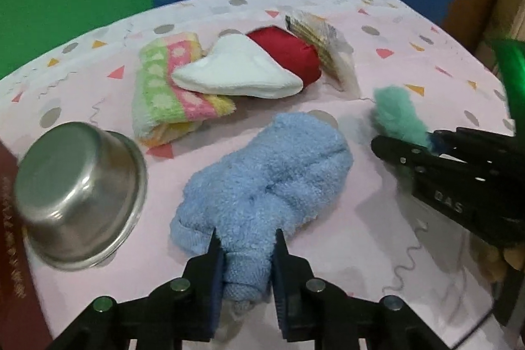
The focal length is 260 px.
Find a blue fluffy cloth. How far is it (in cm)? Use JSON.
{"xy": [277, 182], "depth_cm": 12.4}
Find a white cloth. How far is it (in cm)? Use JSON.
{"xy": [238, 67], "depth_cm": 17.5}
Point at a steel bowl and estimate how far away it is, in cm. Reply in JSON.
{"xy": [80, 184], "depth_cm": 14.0}
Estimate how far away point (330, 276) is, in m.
0.146
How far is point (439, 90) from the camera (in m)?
0.261
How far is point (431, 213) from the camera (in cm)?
16.7
